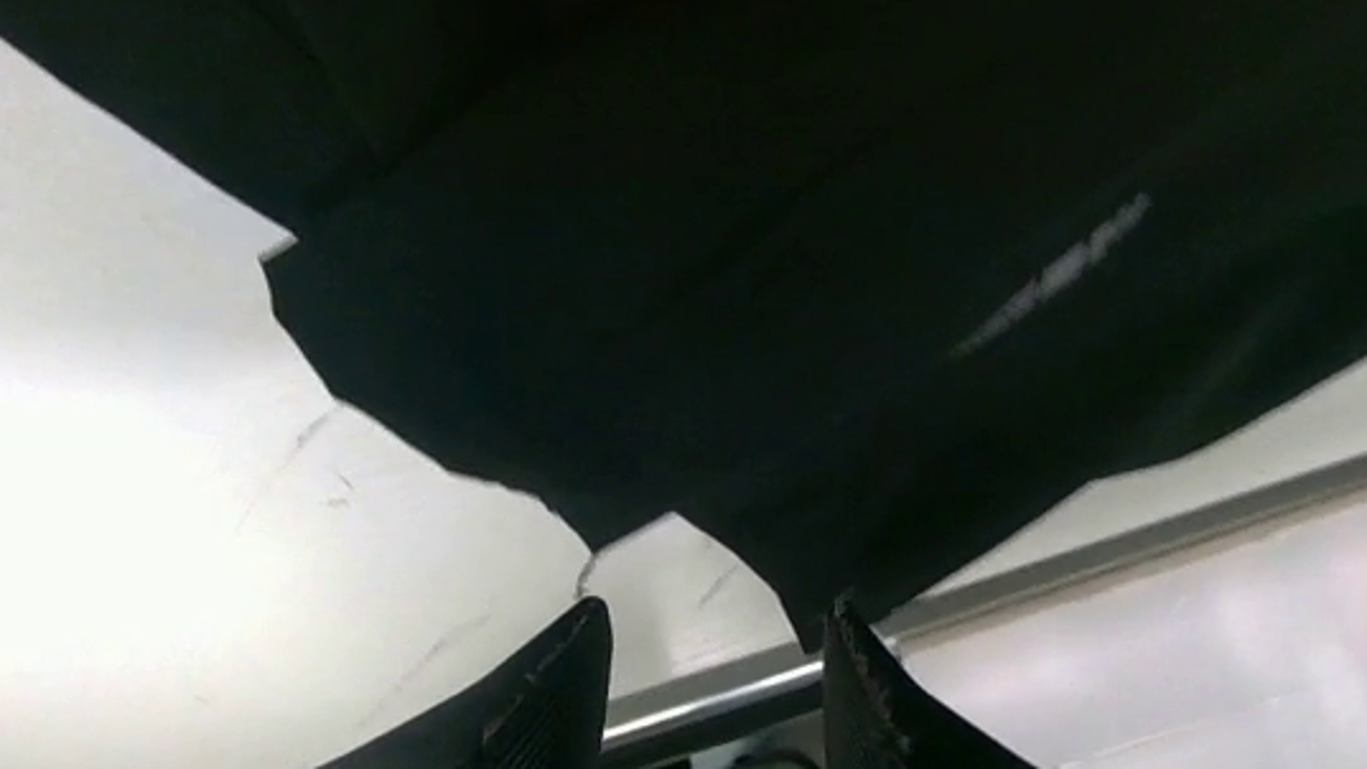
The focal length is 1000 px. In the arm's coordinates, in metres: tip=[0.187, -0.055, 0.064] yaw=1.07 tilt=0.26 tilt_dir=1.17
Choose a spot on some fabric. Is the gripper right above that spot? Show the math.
Fabric: at (907, 210)
Spot straight below the gripper: (661, 433)
Gap right in the picture ~ 0.041 m
Gap up in the picture ~ 0.038 m
Picture right, in the arm's axes = (cos(yaw), sin(yaw)) = (cos(1.07), sin(1.07)) = (0.480, 0.877)
Picture up, in the arm's axes = (-sin(yaw), cos(yaw)) = (-0.877, 0.480)
Move = gap right * picture right + gap up * picture up = 0.041 * (0.480, 0.877) + 0.038 * (-0.877, 0.480) = (-0.014, 0.054) m
Target = tip + move = (0.187, -0.055) + (-0.014, 0.054) = (0.173, -0.001) m
Distance to move = sqrt((-0.014)**2 + 0.054**2) = 0.056 m
Lined up (within 0.02 m)? 0.056 >= 0.02, so no
